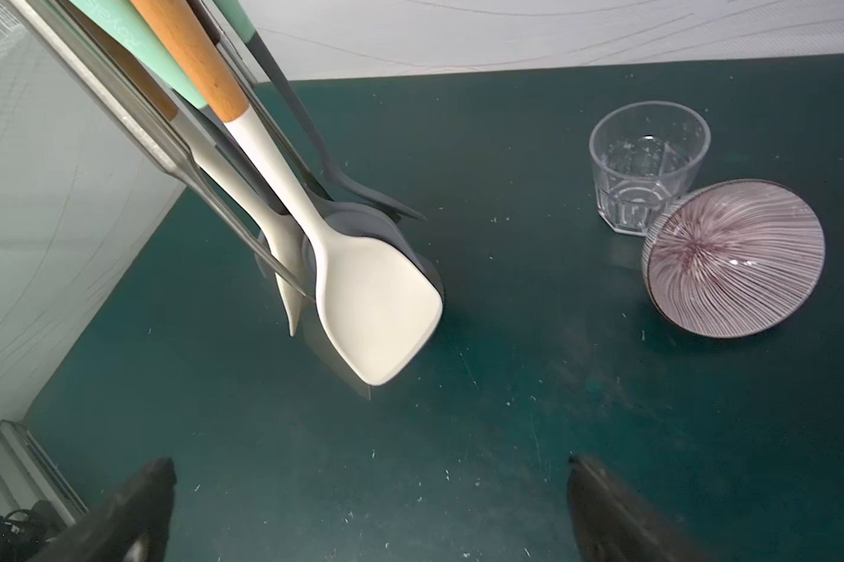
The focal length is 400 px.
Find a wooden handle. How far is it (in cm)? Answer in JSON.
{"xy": [214, 78], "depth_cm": 19.9}
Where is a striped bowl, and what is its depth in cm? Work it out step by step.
Position in the image: (734, 247)
Endpoints: (715, 184), (752, 333)
Apparent span = sqrt((752 - 715)^2 + (333 - 184)^2) = 154 px
Actual span ≈ 11.0 cm
Distance = focal length * actual span / apparent span = 400 * 11.0 / 154 = 28.6 cm
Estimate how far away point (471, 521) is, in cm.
32.3
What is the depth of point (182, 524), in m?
0.426
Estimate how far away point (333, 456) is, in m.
0.398
